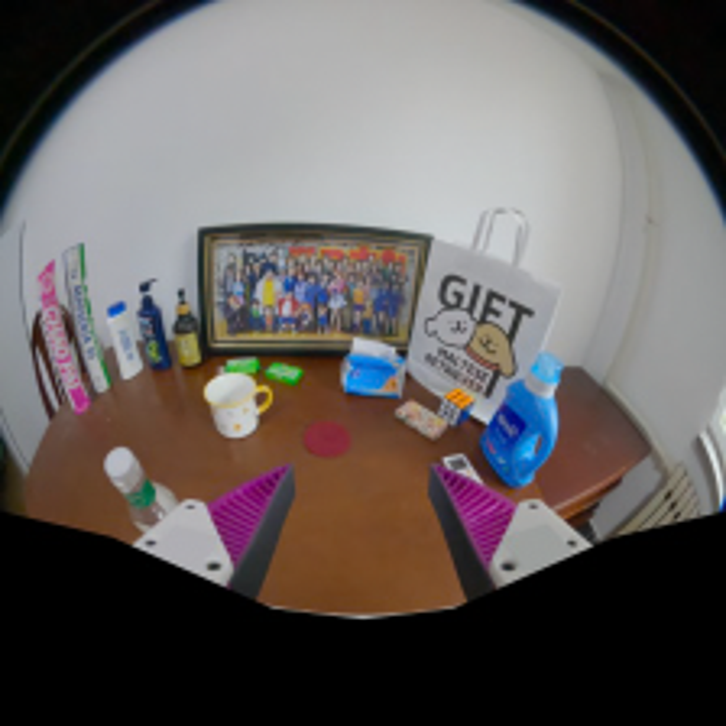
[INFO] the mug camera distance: 441 mm
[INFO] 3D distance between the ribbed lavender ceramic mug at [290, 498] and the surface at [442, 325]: Not in frame
